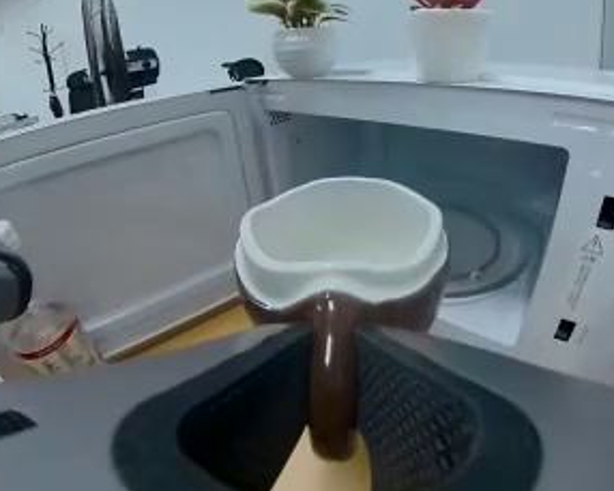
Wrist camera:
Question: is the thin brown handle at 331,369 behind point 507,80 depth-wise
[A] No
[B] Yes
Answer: [A]

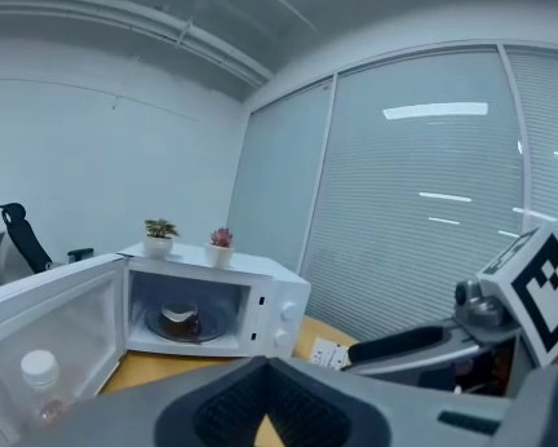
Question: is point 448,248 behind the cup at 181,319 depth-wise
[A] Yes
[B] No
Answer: [A]

